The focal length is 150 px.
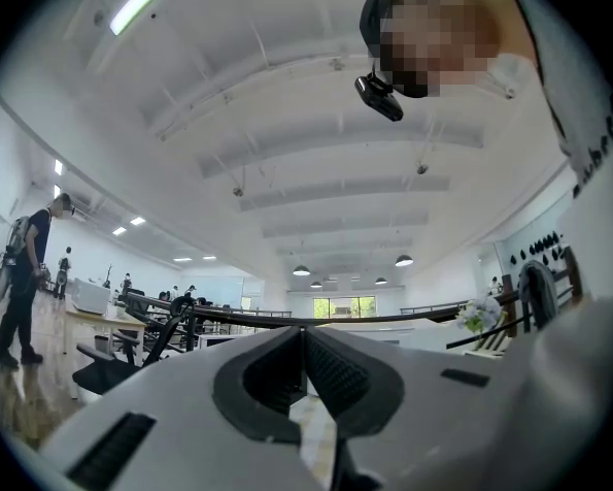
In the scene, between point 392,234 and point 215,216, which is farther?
point 392,234

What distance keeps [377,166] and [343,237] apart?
274.7cm

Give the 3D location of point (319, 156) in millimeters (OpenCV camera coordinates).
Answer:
(262, -1672, 2677)

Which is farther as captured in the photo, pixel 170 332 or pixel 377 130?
pixel 377 130

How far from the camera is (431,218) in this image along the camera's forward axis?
4.152 meters

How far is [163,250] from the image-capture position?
15.409 ft

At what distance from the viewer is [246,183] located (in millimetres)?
3247

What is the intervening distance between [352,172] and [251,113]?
2.199m

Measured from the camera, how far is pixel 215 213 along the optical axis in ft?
10.598

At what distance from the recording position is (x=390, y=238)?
5174 mm

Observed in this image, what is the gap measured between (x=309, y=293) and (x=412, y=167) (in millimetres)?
5839

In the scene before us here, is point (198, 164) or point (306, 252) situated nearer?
point (198, 164)

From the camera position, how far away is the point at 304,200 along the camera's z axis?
3662 mm

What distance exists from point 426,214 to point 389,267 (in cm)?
328.2

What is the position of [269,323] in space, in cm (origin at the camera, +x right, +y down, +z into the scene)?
(-20.7, 44.3, 80.8)

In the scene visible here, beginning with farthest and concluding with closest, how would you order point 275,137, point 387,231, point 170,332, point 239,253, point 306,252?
point 306,252 > point 387,231 > point 239,253 > point 275,137 > point 170,332

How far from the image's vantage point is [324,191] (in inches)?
141.60

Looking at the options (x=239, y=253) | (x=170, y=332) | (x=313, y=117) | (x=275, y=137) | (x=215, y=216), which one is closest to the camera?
(x=170, y=332)

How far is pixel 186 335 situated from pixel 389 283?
286.41 inches

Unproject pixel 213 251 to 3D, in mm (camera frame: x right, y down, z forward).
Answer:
(-2107, 127, 3191)

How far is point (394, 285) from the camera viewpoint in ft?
20.993

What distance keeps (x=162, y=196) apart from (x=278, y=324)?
9.466ft

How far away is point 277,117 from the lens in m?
1.920
